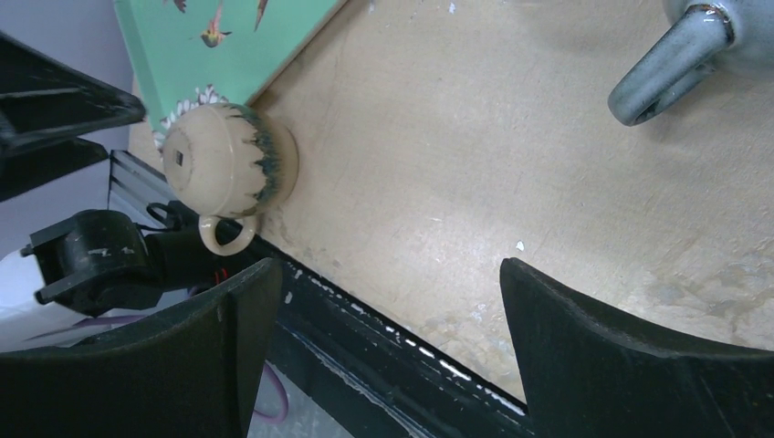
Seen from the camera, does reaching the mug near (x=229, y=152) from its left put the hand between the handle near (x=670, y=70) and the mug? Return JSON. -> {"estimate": "no"}
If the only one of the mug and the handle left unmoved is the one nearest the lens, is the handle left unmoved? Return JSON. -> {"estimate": "yes"}
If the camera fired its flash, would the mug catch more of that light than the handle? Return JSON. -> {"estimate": "no"}
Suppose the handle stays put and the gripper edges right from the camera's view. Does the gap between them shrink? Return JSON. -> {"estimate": "yes"}
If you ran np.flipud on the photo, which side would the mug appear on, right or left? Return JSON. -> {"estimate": "left"}
